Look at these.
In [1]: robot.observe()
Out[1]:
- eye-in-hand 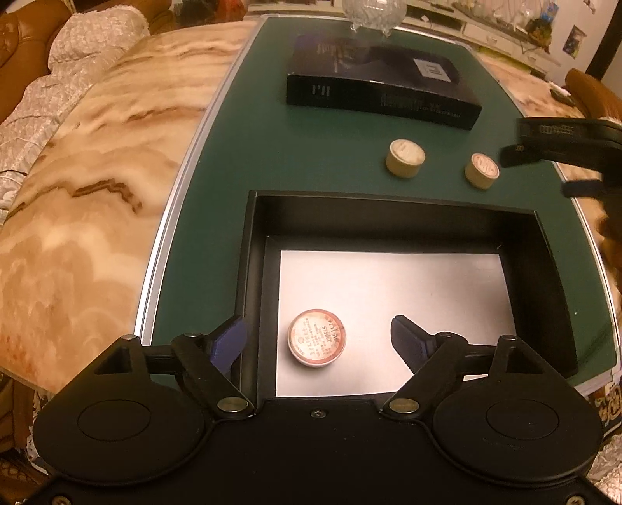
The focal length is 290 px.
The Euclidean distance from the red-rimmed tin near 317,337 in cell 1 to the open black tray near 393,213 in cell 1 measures 4.5 inches.
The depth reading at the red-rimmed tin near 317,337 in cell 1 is 7.5 inches.
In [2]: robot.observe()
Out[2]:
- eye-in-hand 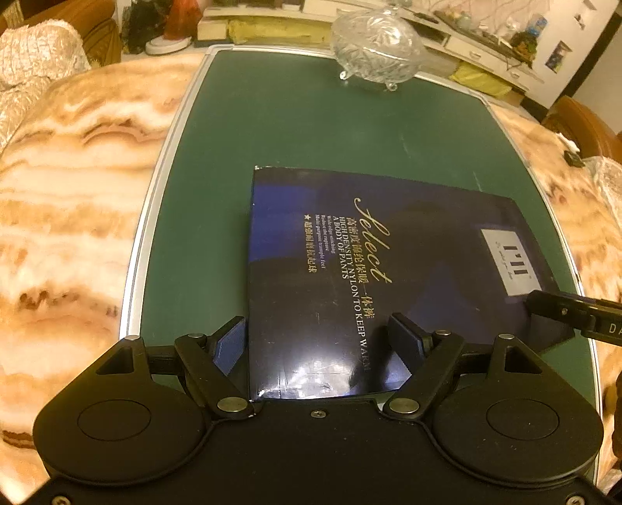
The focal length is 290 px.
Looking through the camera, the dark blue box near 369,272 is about 6.7 inches away.
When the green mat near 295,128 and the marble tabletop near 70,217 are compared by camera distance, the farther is the green mat.
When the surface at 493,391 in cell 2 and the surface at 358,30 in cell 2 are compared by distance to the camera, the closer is the surface at 493,391 in cell 2.
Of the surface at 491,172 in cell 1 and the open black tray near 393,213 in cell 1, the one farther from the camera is the surface at 491,172 in cell 1.
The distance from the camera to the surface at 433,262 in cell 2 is 7.2 inches.
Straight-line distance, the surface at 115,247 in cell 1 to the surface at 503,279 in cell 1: 15.7 inches.
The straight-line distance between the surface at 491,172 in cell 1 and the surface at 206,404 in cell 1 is 14.0 inches.
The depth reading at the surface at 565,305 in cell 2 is 5.7 inches.
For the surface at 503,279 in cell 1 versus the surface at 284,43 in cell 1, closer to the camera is the surface at 503,279 in cell 1.
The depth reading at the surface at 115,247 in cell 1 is 9.9 inches.
